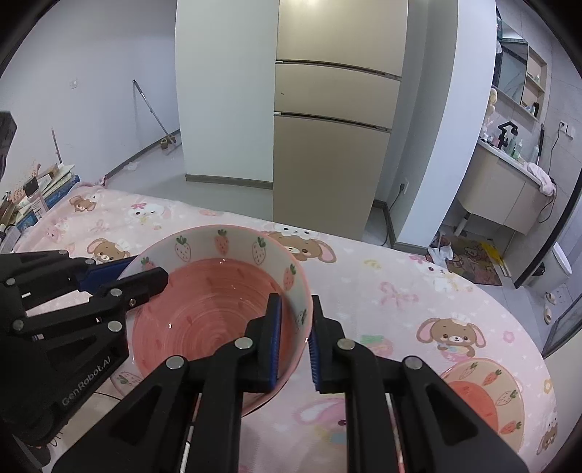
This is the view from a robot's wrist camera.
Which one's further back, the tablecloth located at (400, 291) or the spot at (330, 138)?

The spot at (330, 138).

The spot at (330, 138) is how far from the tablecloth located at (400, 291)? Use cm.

84.9 cm.

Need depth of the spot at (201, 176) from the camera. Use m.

1.772 m.

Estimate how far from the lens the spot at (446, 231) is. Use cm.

149.6 cm.

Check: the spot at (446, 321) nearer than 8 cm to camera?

No.

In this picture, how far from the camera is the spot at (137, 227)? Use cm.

25.4 cm.

